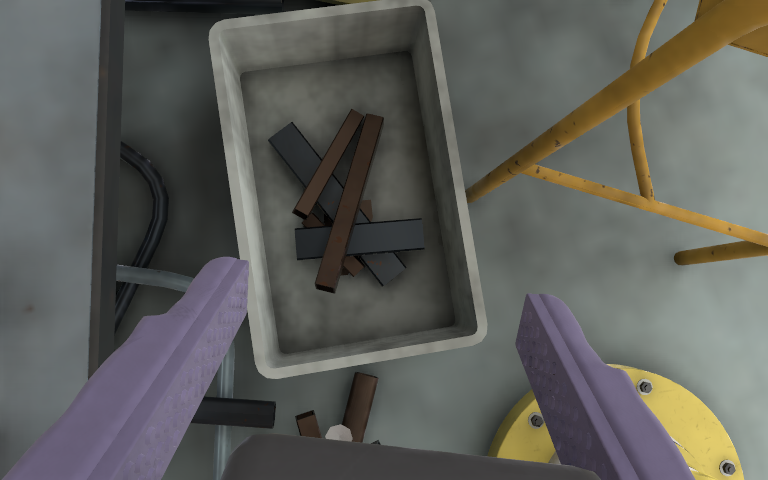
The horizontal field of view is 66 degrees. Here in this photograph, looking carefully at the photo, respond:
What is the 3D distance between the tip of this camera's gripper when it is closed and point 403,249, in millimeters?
763

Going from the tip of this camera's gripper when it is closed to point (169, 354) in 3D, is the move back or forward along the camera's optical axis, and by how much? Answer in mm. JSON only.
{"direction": "back", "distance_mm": 54}

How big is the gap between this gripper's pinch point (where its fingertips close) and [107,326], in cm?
15.8

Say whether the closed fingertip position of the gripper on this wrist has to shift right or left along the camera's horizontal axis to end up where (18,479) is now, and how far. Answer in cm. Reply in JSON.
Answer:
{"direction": "left", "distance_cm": 5.0}

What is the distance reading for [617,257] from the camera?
3.321 ft

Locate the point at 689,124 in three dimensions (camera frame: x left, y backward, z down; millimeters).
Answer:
(-534, -1038, -202)

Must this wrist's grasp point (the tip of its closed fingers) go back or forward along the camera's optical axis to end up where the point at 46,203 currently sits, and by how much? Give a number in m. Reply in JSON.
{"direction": "forward", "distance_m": 0.089}

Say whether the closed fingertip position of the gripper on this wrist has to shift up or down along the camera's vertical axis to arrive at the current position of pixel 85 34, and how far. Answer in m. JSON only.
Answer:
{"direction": "up", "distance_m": 0.109}

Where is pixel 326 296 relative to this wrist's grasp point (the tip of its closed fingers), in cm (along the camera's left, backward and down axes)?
(9.4, -80.4, 7.5)

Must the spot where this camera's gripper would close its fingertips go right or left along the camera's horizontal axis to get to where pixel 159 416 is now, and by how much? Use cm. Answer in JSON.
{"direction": "left", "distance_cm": 3.9}

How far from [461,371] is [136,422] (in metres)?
0.920

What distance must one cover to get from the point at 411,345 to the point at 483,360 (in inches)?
8.78

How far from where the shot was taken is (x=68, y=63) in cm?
26.2

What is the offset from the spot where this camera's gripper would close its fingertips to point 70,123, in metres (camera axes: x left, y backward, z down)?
(0.137, -0.092, -0.069)

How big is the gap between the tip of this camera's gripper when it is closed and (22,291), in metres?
0.177

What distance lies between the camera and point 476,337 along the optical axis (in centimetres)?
81.6

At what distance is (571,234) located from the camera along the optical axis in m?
1.010

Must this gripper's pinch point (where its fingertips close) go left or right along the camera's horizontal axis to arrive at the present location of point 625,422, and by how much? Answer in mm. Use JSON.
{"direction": "right", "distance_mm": 45}

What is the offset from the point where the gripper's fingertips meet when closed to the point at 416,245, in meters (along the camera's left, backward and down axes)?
(-0.051, -0.764, -0.009)

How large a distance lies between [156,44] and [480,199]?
0.600 m
